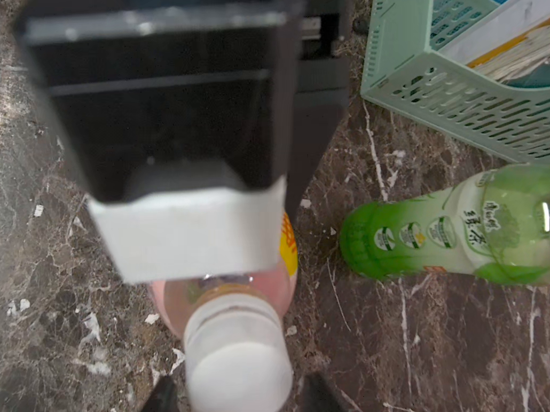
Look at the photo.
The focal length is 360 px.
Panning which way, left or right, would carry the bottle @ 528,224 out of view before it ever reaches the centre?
left
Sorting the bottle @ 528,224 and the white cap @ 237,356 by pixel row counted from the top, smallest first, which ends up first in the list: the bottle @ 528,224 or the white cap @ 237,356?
the bottle
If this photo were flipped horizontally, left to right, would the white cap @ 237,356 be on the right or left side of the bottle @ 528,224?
right
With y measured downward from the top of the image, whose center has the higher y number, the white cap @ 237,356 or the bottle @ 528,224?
the white cap
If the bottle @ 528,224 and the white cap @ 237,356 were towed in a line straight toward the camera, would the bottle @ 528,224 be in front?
no
